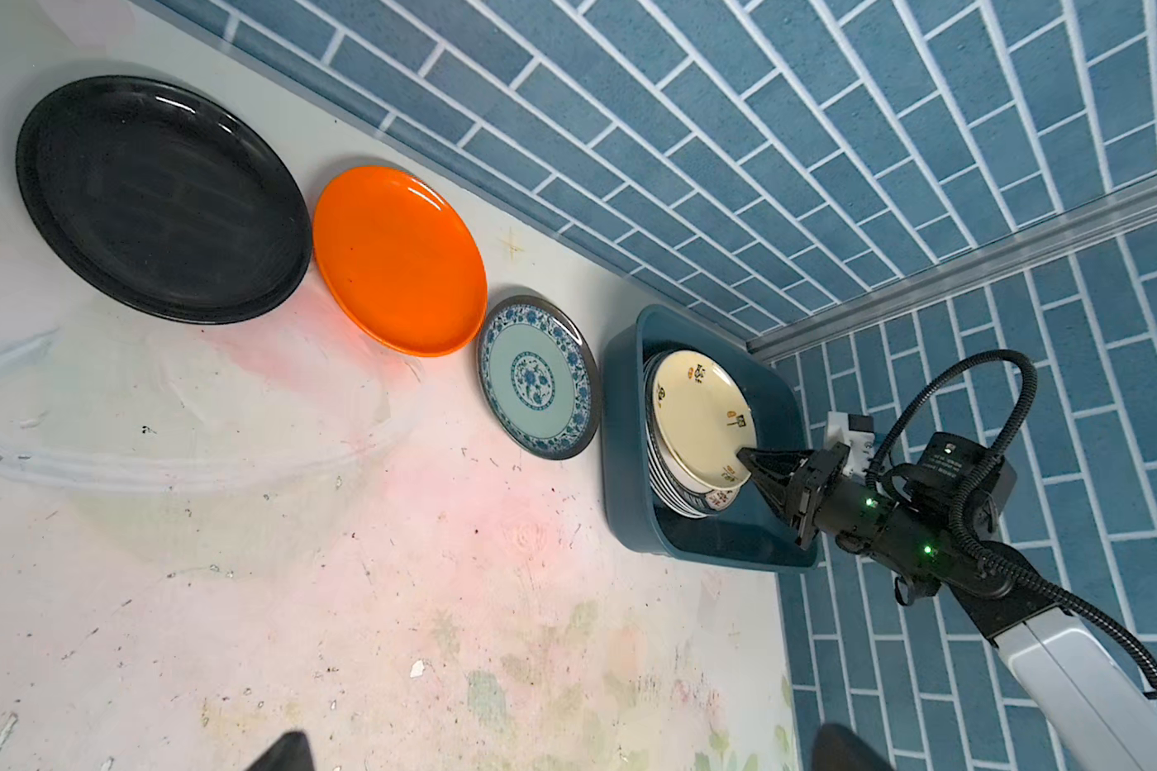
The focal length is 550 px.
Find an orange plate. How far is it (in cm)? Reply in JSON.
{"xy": [392, 238], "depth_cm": 45.4}
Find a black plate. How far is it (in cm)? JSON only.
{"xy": [165, 204], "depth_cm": 34.5}
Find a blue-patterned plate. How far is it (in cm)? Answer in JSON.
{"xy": [535, 359], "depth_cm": 53.5}
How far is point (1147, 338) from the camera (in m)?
0.581
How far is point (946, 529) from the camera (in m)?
0.460
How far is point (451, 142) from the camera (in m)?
0.519
